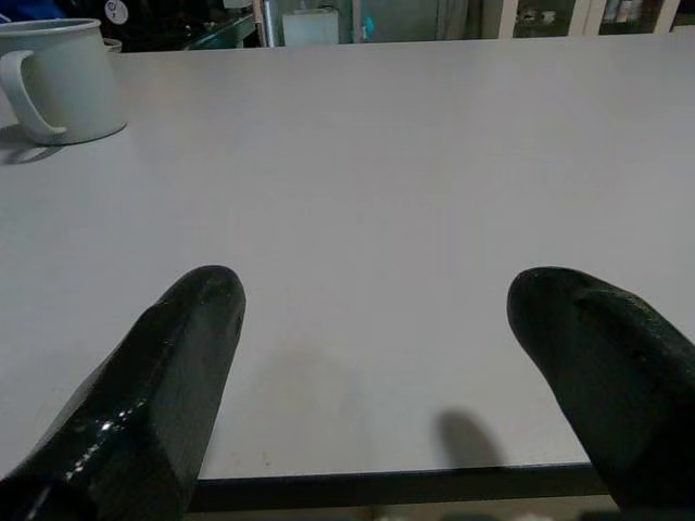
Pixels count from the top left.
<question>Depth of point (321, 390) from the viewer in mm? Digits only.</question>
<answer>144</answer>
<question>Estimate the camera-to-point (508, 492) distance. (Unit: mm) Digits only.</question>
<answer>123</answer>
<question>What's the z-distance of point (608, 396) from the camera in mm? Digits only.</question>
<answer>73</answer>
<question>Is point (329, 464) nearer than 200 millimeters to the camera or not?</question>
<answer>Yep.</answer>
